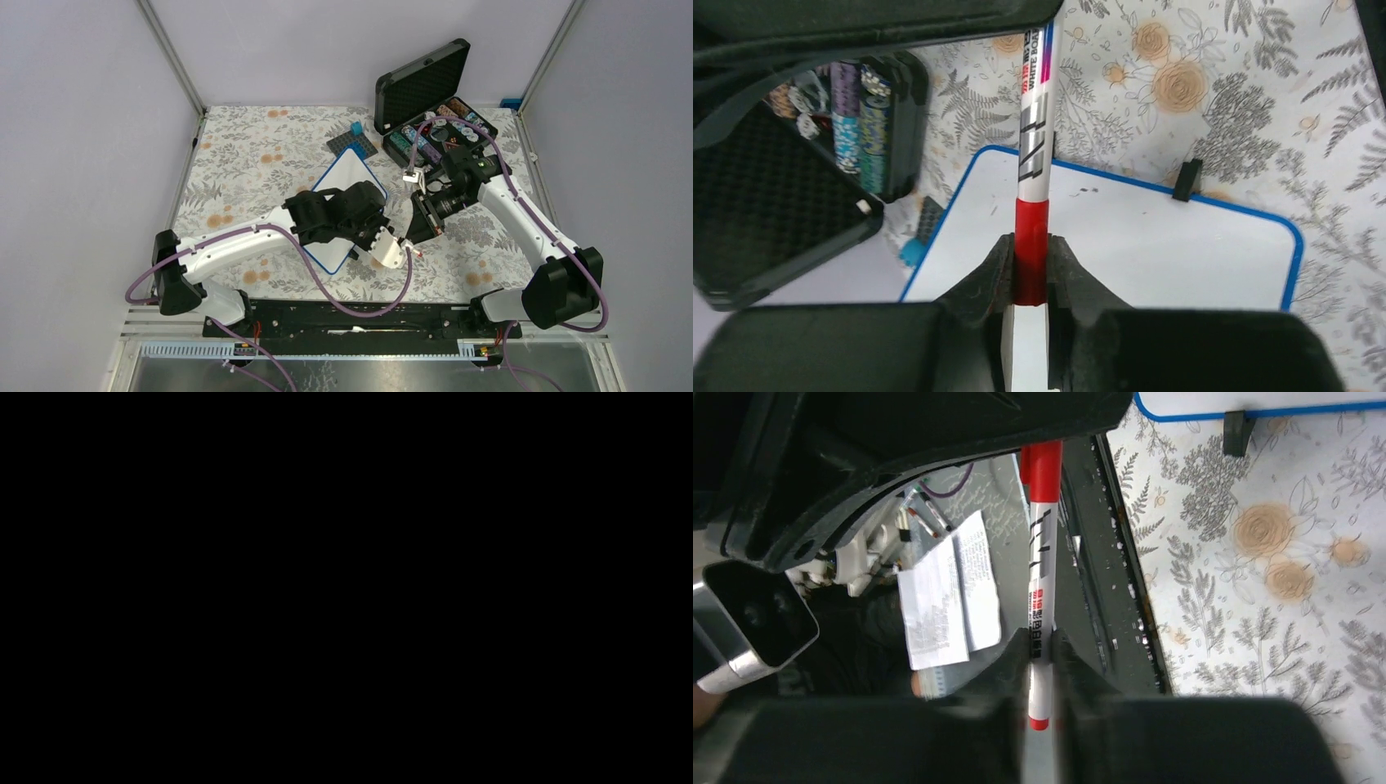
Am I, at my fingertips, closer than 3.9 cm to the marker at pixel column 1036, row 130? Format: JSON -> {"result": false}
